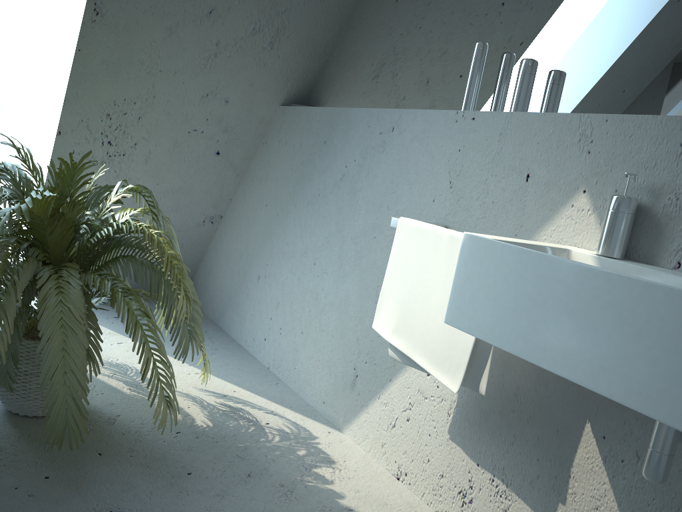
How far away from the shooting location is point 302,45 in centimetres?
268

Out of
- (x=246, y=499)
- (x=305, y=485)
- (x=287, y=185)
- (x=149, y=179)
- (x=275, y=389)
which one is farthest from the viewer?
(x=149, y=179)

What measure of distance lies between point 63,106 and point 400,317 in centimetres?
178

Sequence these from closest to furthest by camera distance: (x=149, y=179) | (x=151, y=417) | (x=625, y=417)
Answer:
(x=625, y=417)
(x=151, y=417)
(x=149, y=179)

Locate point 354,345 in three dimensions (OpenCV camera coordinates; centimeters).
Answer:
(5, 34, 224)

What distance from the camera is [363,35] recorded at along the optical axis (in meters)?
2.55

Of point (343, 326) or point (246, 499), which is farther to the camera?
point (343, 326)

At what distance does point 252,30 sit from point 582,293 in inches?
79.0

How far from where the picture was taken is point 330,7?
2.58m

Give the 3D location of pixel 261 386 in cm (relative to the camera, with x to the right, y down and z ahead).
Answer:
(-35, 56, 256)

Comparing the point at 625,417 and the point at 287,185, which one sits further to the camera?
the point at 287,185

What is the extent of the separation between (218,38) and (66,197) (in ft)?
3.47

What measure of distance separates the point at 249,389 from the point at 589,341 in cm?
175

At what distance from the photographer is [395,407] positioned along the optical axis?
2.02 meters

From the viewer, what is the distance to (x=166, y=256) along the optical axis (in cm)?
180

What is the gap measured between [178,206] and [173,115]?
1.98ft

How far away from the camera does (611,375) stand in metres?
0.96

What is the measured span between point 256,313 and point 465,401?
1.43 metres

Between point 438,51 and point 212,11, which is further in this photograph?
point 212,11

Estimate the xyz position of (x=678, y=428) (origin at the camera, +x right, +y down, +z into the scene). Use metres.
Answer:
(0.50, 0.25, 0.87)

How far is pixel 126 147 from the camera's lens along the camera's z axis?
110 inches

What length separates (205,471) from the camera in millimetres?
1813

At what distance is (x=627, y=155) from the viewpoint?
1392 millimetres
